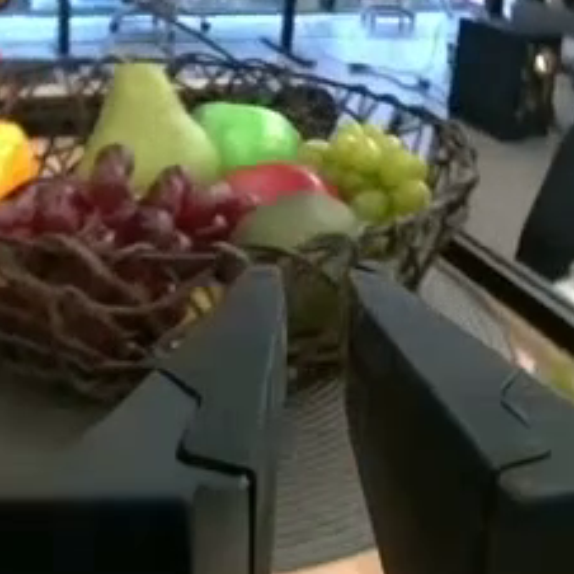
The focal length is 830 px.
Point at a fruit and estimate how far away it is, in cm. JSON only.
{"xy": [303, 217], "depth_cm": 34.8}
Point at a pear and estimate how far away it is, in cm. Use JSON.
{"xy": [146, 123], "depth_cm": 44.7}
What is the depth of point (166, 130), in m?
0.45
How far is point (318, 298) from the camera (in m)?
0.35
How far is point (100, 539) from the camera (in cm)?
3.4
